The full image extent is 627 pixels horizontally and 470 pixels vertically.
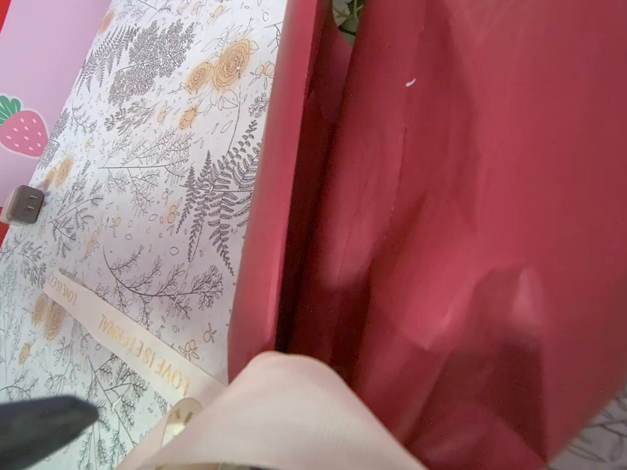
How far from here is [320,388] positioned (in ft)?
0.252

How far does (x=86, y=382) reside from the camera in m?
0.250

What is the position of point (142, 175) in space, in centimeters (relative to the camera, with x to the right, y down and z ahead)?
(-15.3, -5.0, 28.8)

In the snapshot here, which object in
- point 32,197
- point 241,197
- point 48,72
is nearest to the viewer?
point 241,197

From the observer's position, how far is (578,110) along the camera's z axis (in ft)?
0.261

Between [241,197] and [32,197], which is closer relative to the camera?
[241,197]

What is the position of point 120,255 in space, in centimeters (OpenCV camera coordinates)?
(-16.0, 1.5, 27.1)

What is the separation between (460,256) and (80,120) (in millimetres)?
494

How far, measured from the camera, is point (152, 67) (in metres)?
0.337

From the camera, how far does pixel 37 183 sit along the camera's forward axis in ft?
1.420

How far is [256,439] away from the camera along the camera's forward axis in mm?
71

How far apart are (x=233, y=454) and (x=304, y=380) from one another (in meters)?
0.020

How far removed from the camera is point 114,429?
0.219m

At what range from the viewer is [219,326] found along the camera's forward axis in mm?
194

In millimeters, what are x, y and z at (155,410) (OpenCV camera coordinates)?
(-94, 96, 204)

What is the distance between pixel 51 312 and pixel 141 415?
0.577 ft

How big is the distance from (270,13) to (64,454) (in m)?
0.338

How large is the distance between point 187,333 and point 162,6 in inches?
14.35

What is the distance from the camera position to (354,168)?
0.116m

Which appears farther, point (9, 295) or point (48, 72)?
point (48, 72)

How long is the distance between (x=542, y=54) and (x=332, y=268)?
8.0cm

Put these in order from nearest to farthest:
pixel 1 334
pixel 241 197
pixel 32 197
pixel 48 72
pixel 241 197, pixel 1 334, pixel 32 197, pixel 48 72
